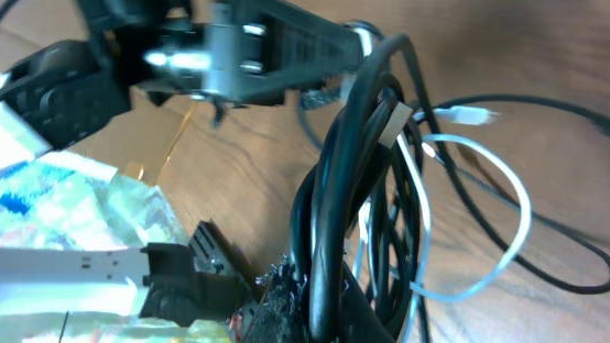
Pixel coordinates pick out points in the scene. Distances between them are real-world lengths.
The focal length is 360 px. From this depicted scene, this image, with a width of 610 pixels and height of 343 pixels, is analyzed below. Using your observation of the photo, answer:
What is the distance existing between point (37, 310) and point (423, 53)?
52.2 centimetres

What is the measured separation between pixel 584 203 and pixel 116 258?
0.465 metres

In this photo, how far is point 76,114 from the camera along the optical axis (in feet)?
0.830

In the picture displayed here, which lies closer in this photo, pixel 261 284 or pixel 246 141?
pixel 261 284

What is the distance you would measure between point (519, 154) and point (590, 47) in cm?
11.6

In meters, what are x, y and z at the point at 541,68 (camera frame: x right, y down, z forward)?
(0.234, -0.102, 0.351)

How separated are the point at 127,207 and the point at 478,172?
89.4 cm

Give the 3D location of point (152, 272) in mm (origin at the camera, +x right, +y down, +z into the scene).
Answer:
(-179, 118, 420)

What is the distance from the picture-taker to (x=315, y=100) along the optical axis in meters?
0.304

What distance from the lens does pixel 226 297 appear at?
491 millimetres

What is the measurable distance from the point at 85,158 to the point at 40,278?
596mm

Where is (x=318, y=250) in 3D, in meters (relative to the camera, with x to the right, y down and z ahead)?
(0.003, 0.016, 0.076)

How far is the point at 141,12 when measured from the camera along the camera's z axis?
241 mm

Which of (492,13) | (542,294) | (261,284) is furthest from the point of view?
(261,284)

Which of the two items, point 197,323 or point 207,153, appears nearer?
point 197,323

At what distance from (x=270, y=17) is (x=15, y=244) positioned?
37.83 inches

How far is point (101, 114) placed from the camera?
261 millimetres

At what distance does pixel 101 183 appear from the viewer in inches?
35.60

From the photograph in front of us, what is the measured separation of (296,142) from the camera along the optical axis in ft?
1.928

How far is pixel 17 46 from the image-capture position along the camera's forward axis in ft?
2.353

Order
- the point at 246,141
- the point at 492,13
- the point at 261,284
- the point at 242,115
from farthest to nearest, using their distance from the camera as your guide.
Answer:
the point at 242,115, the point at 246,141, the point at 261,284, the point at 492,13

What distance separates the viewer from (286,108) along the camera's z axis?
2.106 ft

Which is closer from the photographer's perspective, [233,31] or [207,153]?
[233,31]
